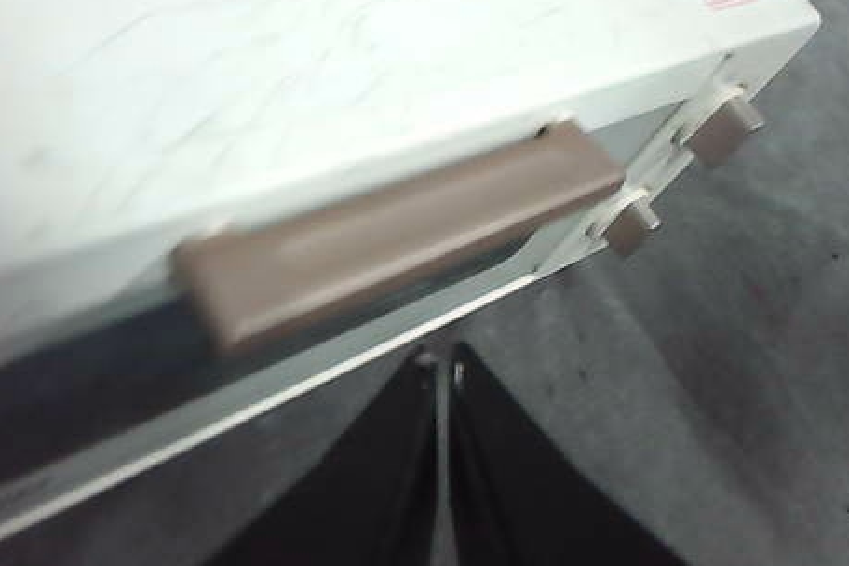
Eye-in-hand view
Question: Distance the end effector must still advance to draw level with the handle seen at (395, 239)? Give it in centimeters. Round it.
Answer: 8 centimeters

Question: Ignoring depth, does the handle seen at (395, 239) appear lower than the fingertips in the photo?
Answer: no

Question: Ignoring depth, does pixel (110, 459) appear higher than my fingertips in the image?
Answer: no

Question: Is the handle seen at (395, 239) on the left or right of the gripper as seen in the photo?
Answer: left

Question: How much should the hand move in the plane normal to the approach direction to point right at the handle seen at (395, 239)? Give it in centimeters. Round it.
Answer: left 1 centimeter, then down 2 centimeters

